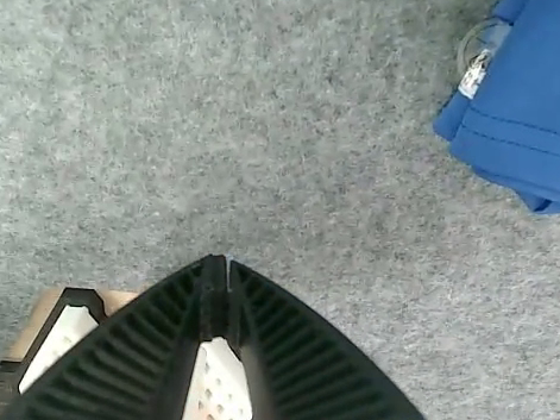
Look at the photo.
Pixel (192,95) is further than pixel (400,406) by how much? Tell me briefly.

Looks like 102 millimeters.

Depth reading at pixel (111,25)? Tell me briefly.

Approximately 176 millimeters.

Roughly how far is pixel (142,202) from pixel (111,25) in the actual scene? Tell me briefly.

Looks like 70 millimeters.

Estimate the camera's range to pixel (71,257). Tell me briefly.

Depth: 229 millimeters.

Give me the range from the camera to pixel (466,22). Tell me briefly.

Somewhere near 172 millimeters.

